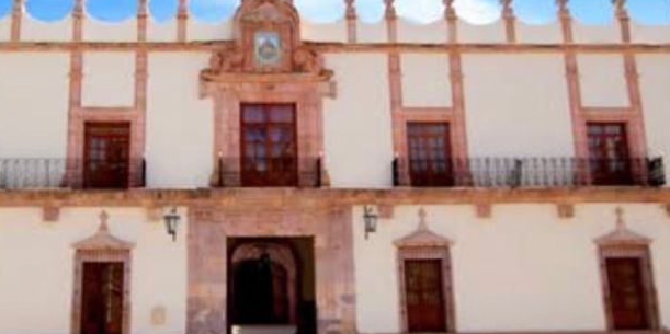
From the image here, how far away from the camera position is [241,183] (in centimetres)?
1536

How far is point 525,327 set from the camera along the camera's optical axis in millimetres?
15397

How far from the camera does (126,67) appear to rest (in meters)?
15.7

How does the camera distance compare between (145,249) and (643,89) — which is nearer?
(145,249)

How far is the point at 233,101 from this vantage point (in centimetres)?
1584

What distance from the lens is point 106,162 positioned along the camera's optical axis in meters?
15.1

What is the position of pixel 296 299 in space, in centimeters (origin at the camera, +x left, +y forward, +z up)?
(130, 2269, -434)

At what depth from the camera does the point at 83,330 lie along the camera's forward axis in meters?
14.1

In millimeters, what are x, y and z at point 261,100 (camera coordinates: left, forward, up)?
(1727, 15995, 1547)

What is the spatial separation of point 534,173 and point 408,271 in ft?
12.1

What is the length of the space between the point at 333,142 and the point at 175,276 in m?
4.65

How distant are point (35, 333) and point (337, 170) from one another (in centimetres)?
735

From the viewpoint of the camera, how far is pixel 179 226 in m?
14.6

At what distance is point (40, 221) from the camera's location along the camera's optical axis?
46.5 ft

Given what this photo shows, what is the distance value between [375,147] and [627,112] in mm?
6056

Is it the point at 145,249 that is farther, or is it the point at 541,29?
the point at 541,29

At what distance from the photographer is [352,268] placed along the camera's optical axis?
49.6ft

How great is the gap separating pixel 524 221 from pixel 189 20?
8936mm

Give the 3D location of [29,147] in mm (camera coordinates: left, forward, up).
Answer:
(6822, 14811, 442)

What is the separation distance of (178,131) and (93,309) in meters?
4.30
